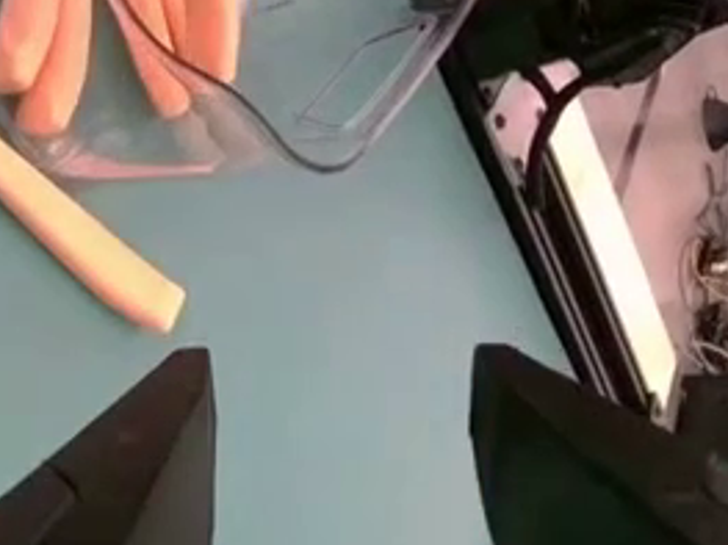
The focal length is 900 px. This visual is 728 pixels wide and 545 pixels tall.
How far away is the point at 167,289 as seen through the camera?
31.7cm

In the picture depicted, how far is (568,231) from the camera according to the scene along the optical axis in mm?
622

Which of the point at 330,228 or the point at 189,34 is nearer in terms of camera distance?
the point at 189,34

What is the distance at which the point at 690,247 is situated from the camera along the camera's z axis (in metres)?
3.66

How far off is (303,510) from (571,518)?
32.3 centimetres

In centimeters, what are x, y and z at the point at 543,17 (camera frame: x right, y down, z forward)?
(9.3, -13.4, 48.6)

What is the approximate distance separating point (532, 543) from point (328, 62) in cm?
36.7

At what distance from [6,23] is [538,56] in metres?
0.31

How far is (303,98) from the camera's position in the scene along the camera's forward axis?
41.6cm

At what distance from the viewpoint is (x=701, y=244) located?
3756 mm

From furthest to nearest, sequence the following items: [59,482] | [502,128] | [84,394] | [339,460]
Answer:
[502,128]
[339,460]
[84,394]
[59,482]

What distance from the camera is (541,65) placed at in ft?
1.67

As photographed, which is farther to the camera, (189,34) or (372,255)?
(372,255)

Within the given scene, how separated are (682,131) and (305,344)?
142.75 inches

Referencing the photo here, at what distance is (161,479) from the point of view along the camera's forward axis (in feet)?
0.24

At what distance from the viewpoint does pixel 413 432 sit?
0.47 m

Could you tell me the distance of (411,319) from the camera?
1.572 ft

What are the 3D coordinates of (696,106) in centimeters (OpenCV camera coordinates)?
(137.2, -69.8, 394.4)

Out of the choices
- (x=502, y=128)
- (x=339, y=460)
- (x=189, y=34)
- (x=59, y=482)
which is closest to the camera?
(x=59, y=482)

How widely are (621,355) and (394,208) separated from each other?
0.28 meters

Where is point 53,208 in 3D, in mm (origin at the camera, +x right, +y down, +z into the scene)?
(-100, -21, 281)

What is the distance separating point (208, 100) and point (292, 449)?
0.15m
